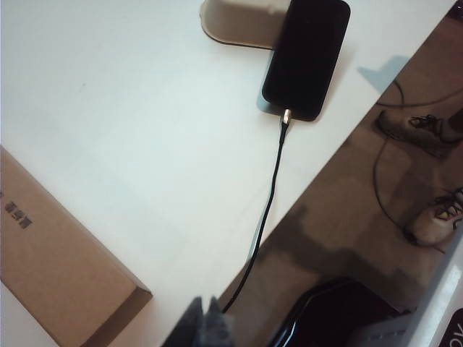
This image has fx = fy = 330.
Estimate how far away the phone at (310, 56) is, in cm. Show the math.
Real size: about 8.3 cm
Endpoints: (275, 45), (335, 64)
Size in the image = sqrt((335 - 275)^2 + (64 - 45)^2) = 63 px
Depth = focal length * real size / size in the image = 330 * 8.3 / 63 = 43.5 cm
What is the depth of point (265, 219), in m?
0.36
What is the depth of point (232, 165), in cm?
38.8
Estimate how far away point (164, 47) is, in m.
0.45
